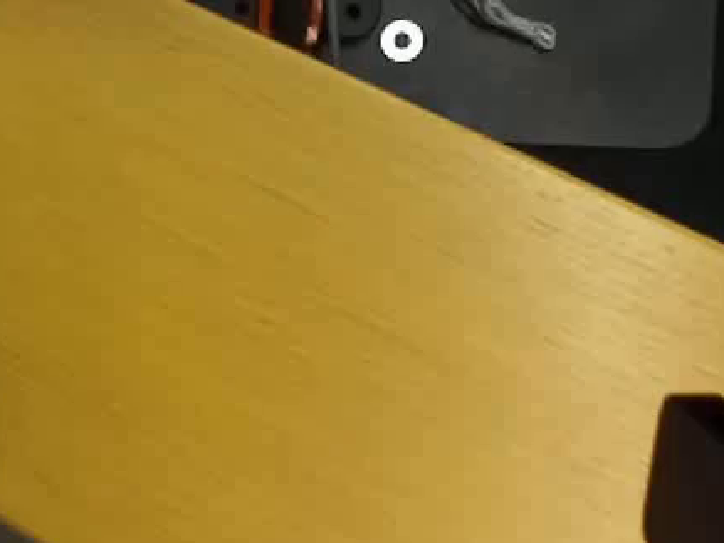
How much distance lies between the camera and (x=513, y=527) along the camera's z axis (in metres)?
0.451

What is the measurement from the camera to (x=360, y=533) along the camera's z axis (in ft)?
1.467

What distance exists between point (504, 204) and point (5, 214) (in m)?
0.175

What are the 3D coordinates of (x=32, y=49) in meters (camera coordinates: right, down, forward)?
(-0.117, -0.080, 0.429)

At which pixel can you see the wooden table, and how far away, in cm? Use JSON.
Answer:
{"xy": [19, 207], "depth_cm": 43.1}

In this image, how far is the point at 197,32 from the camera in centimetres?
43.4

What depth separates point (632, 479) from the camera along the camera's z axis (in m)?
0.454

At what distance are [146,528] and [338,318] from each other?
0.102 metres

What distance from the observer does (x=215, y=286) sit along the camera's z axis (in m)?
0.438

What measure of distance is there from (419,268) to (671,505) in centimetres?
27.7

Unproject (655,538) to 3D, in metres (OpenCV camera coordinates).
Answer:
(0.037, 0.035, 0.174)

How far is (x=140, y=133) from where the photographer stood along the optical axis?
433 mm

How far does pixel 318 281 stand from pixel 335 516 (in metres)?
0.084

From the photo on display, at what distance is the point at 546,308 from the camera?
17.66 inches

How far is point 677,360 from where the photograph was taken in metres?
0.453
